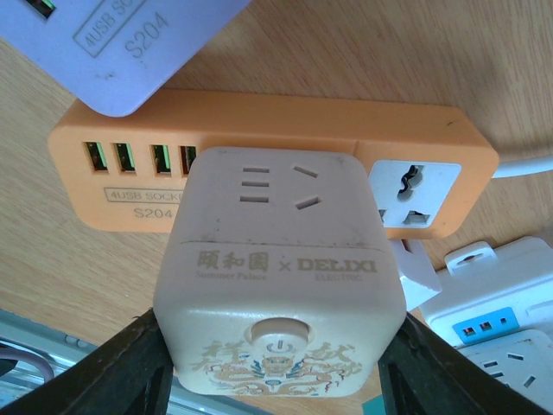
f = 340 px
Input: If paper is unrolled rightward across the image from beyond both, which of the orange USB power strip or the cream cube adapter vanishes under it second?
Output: the cream cube adapter
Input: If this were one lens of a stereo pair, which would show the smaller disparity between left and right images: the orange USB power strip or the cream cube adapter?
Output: the orange USB power strip
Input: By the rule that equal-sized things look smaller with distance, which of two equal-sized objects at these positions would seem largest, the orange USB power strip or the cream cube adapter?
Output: the cream cube adapter
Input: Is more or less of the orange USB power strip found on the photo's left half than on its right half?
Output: more
